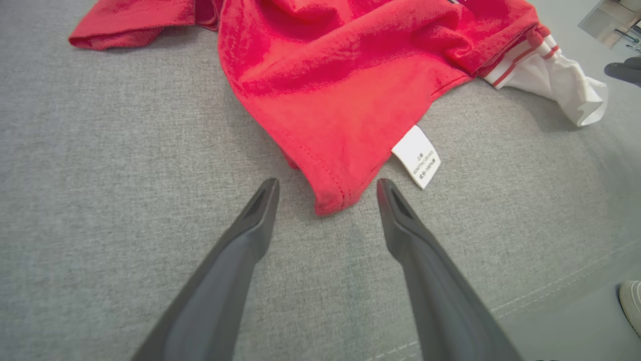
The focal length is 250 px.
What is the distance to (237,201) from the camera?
0.121 meters

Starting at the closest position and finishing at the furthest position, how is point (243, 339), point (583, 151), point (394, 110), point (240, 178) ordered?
1. point (243, 339)
2. point (240, 178)
3. point (394, 110)
4. point (583, 151)

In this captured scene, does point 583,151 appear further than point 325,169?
Yes

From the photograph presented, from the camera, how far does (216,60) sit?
15.9cm

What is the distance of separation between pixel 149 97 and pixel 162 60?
3.1 centimetres

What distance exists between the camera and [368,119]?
14.9cm

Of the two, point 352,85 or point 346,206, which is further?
point 352,85

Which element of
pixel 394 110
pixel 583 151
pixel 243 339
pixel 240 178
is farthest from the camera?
pixel 583 151

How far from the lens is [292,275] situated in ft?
0.376

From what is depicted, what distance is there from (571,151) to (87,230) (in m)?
0.332

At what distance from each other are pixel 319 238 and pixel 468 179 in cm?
10.9

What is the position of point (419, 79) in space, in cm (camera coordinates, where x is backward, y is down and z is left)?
(-17.2, -6.6, -7.1)

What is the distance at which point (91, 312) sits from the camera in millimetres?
91

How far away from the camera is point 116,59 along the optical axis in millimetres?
143

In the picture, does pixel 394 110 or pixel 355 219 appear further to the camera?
pixel 394 110

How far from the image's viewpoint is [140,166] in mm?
117

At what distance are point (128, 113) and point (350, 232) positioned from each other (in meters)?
0.134

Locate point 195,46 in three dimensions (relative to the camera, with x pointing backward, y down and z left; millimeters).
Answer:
(-162, -85, 84)

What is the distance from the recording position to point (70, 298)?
91 millimetres

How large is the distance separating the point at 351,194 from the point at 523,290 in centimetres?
12.7

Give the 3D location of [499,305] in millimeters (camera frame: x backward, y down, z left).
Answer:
(-137, 77, -104)

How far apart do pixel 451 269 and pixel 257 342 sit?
86 mm

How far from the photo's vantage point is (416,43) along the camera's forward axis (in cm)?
19.7
